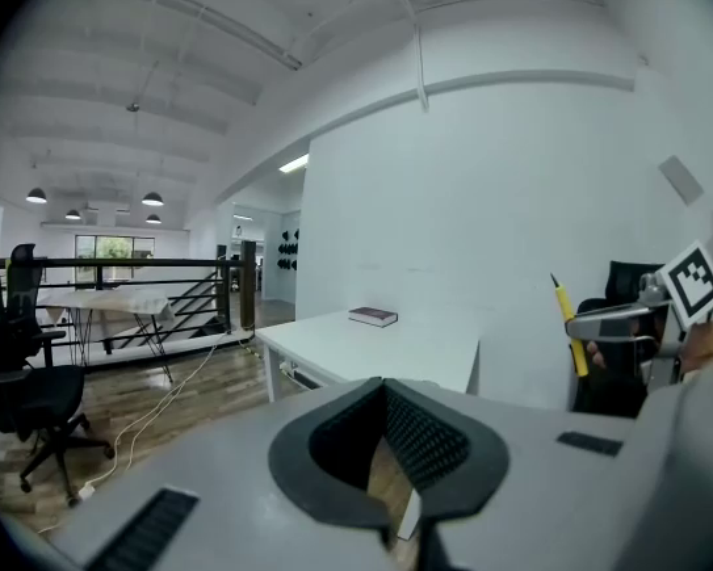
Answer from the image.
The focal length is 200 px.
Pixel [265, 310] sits 432.1 cm from the camera.
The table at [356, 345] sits 75.0 cm from the camera.
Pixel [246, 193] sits 443.1 cm from the camera.
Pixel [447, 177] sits 86.9 cm from the camera.
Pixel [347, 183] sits 127.6 cm from the camera.
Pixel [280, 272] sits 551.2 cm from the camera.
